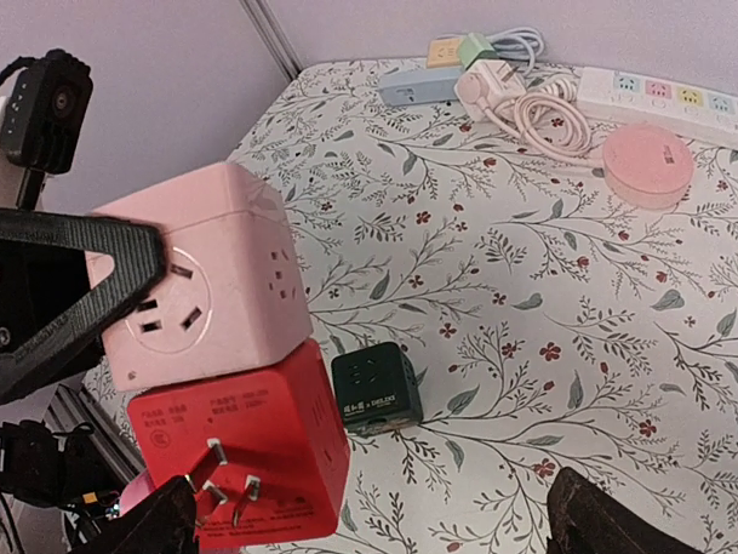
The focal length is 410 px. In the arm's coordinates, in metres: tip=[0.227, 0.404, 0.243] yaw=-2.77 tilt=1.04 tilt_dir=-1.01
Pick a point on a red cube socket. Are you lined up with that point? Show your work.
Red cube socket: pixel (272, 417)
Where the gripper would land if lowered vertically: (464, 516)
Error right in the picture ≈ -0.029 m
Error up in the picture ≈ 0.024 m
Picture right, in the arm's axes = (cos(yaw), sin(yaw)) = (cos(-2.77), sin(-2.77)) = (-0.932, -0.363)
Picture up, in the arm's axes = (-sin(yaw), cos(yaw)) = (0.363, -0.932)
Move = error right × picture right + error up × picture up = -0.029 × (-0.932, -0.363) + 0.024 × (0.363, -0.932) = (0.036, -0.012) m
New position = tip + move = (0.227, 0.404) + (0.036, -0.012) = (0.263, 0.392) m
Length of the move = √(0.036² + (-0.012)²) = 0.038 m
Lined up (within 0.02 m)? 0.038 ≥ 0.02, so no
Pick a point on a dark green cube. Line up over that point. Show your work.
Dark green cube: pixel (373, 378)
Where the gripper would land if lowered vertically: (464, 516)
Error right in the picture ≈ -0.052 m
Error up in the picture ≈ 0.103 m
Picture right, in the arm's axes = (cos(yaw), sin(yaw)) = (cos(-2.77), sin(-2.77)) = (-0.932, -0.363)
Picture up, in the arm's axes = (-sin(yaw), cos(yaw)) = (0.363, -0.932)
Move = error right × picture right + error up × picture up = -0.052 × (-0.932, -0.363) + 0.103 × (0.363, -0.932) = (0.086, -0.077) m
New position = tip + move = (0.227, 0.404) + (0.086, -0.077) = (0.313, 0.327) m
Length of the move = √(0.086² + (-0.077)²) = 0.115 m
Lined up already (within 0.02 m)? 0.115 ≥ 0.02, so no
